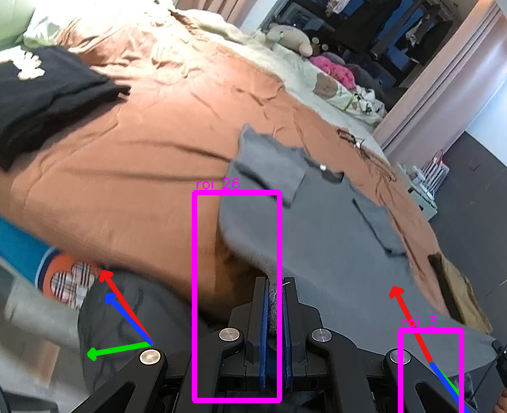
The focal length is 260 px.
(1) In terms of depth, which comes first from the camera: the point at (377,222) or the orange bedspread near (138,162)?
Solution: The orange bedspread near (138,162), it seems.
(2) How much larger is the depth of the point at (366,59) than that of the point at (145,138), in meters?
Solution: Close to 1.737 metres.
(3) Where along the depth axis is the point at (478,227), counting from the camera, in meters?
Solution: 1.346 metres or so.
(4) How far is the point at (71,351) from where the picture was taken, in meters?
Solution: About 0.268 metres.
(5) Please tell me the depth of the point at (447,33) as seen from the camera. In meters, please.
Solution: The depth is 1.422 metres.
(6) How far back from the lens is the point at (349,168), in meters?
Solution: Looks like 0.886 metres.
